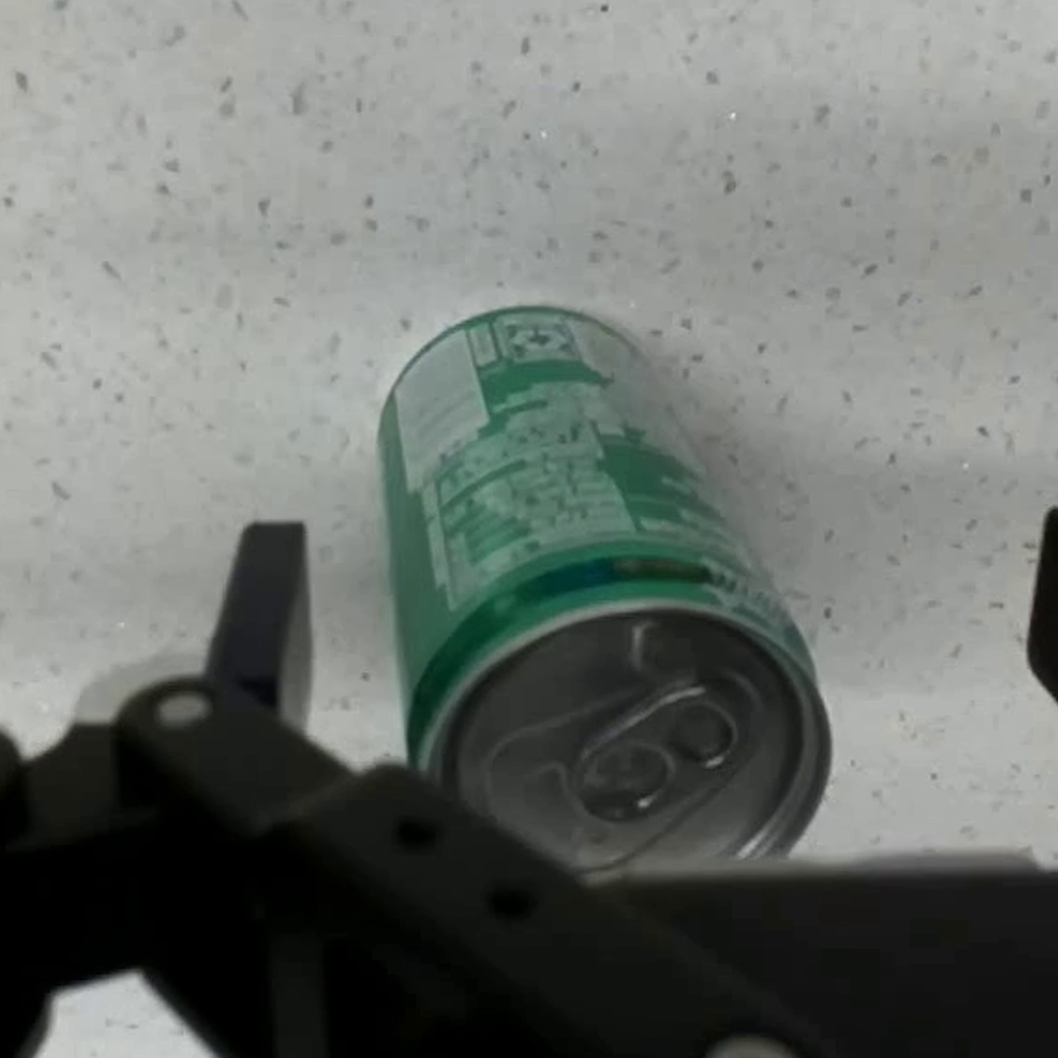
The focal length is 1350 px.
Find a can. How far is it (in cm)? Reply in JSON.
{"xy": [616, 710], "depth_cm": 17.5}
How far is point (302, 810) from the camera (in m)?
0.09
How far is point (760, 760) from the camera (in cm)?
17.9
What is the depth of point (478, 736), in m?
0.17
